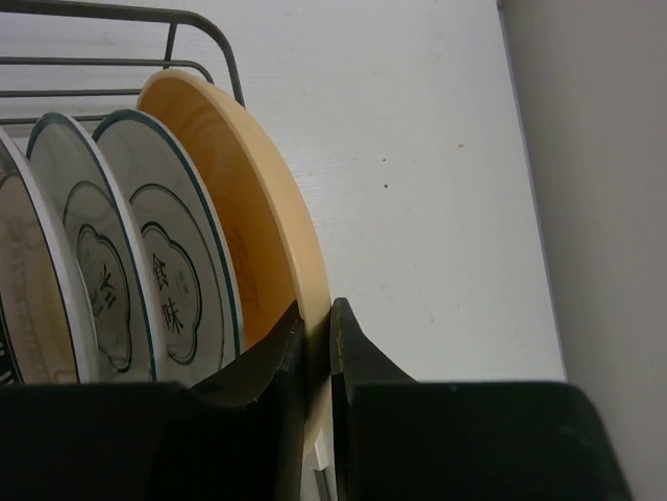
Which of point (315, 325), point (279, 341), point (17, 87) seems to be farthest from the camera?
point (17, 87)

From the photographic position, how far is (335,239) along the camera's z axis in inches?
14.42

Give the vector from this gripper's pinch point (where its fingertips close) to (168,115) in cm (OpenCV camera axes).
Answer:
(-7.0, -8.1, 3.5)

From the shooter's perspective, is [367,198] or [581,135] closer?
[367,198]

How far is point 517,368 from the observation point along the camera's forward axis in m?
0.463

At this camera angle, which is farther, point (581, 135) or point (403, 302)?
point (581, 135)

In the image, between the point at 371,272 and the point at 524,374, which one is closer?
the point at 371,272

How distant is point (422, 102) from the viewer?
417mm

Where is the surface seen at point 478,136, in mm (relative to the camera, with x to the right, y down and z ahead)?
(157, -128, 450)

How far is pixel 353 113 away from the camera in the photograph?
0.380 metres

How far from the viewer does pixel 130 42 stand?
296 mm

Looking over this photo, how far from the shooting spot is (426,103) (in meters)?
0.419

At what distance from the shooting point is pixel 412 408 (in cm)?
3.2

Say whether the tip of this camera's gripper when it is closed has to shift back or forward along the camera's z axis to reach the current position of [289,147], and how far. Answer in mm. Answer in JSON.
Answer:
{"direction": "forward", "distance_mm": 200}

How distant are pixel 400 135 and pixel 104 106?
0.254m

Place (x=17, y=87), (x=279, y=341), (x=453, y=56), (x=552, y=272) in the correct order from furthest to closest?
(x=552, y=272), (x=453, y=56), (x=17, y=87), (x=279, y=341)

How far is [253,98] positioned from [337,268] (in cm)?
15.9

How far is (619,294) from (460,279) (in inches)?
7.64

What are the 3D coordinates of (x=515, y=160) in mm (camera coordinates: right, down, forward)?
(208, -108, 474)

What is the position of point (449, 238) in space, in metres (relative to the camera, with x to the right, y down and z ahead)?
(0.118, -0.016, 0.426)

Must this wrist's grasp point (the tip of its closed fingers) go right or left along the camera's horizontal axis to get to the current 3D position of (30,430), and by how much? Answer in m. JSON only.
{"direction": "left", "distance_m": 0.018}

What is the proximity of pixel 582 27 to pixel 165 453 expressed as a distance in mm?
556

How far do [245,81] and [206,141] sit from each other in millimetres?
187

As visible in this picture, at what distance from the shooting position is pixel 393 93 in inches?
15.78

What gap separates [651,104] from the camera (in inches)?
15.68

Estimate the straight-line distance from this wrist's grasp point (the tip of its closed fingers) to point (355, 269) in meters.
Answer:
0.227

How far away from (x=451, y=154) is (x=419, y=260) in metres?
0.119
